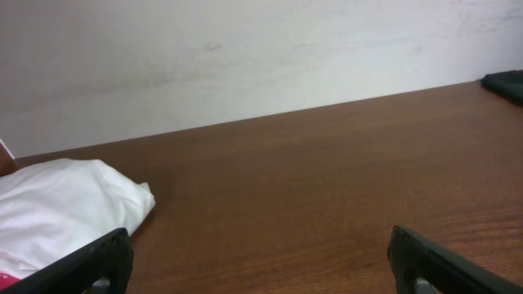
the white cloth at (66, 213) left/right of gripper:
left
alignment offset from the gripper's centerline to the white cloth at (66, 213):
left: 22 centimeters, down: 13 centimeters
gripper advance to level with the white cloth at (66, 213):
16 centimeters
